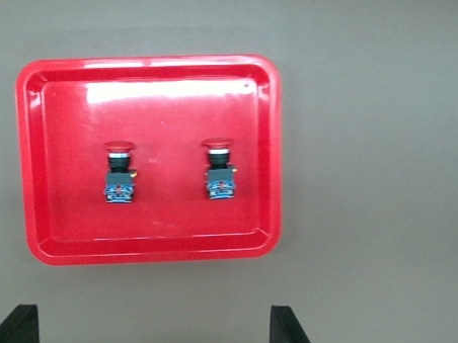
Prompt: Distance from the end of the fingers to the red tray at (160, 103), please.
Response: 38.5 centimetres away.

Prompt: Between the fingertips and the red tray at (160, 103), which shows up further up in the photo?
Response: In the photo, the red tray at (160, 103) appears further up.

